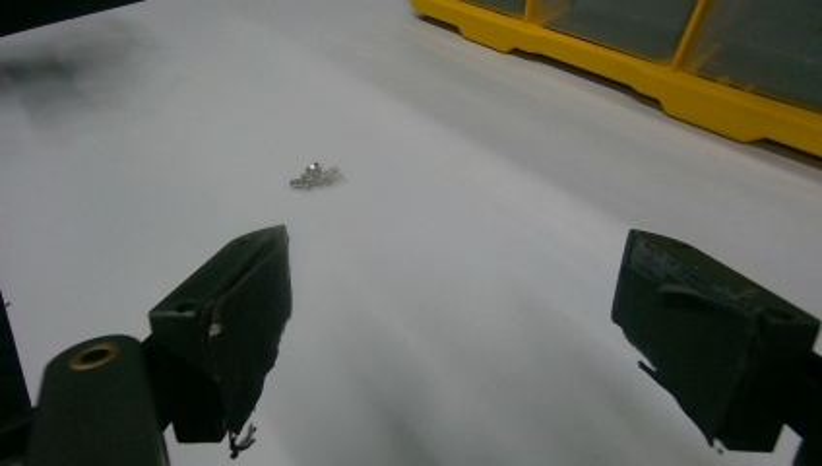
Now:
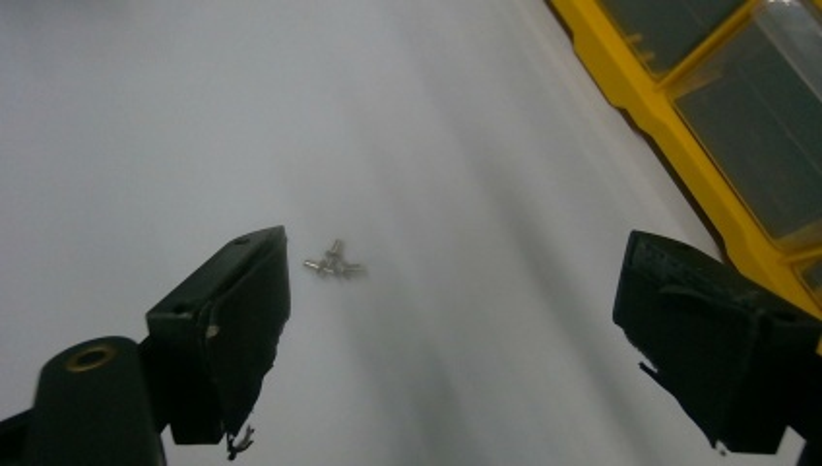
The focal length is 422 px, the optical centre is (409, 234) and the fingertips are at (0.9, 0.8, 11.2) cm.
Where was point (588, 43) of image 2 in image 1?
[470, 23]
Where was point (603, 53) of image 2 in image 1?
[480, 22]
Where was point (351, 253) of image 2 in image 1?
[327, 163]
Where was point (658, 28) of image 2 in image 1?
out of view
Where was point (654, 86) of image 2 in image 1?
[522, 21]
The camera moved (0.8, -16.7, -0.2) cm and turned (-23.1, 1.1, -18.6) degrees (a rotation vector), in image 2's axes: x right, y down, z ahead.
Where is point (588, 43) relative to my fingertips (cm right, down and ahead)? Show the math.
In image 1: (470, 23)
Lens distortion: small
Corrected for the turn = (470, 23) rotated by (23.1, -1.1, 18.6) degrees = (602, -209)
Disparity in y = -209 - 43 = -252 px
Pixels from centre = -209 - 234 = -443 px
Depth = (focal length · move down - pixels from centre · move ahead) / disparity = (422 · (-16.7) - (-443) · (-0.2)) / (-252) = (-7047.4 - 88.6) / (-252) = -7136 / (-252) = 28.3 cm
Right of the camera = (x - centre x) · depth / focal length = (588 - 409) · 28.3 / 422 = 12.0 cm
Down from the camera = (y - centre y) · depth / focal length = (43 - 234) · 28.3 / 422 = -12.8 cm
From the fingertips = (right, down, depth) - fingertips = (12.0, -12.8, 28.3) - (0.9, 0.8, 11.2) = (11.1, -13.6, 17.1) cm
Between the fingers? no
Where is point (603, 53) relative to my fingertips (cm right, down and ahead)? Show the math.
In image 1: (480, 22)
Lens distortion: small
Corrected for the turn = (480, 22) rotated by (23.1, -1.1, 18.6) degrees = (615, -206)
Disparity in y = -206 - 53 = -259 px
Pixels from centre = -206 - 234 = -440 px
Depth = (focal length · move down - pixels from centre · move ahead) / disparity = (422 · (-16.7) - (-440) · (-0.2)) / (-259) = (-7047.4 - 88) / (-259) = -7135.4 / (-259) = 27.5 cm
Right of the camera ≈ 12.9 cm
Down from the camera ≈ -11.9 cm
From the fingertips = (right, down, depth) - fingertips = (12.9, -11.9, 27.5) - (0.9, 0.8, 11.2) = (12.0, -12.7, 16.3) cm
Between the fingers? no
